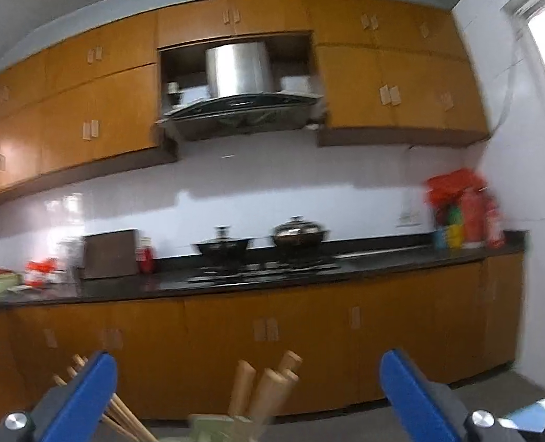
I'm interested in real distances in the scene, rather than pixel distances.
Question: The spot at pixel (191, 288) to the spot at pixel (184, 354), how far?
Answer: 0.33 m

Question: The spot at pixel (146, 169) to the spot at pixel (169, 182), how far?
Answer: 0.19 m

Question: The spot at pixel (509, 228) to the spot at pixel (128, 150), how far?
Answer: 2.32 m

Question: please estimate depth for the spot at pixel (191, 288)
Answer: 1.40 m

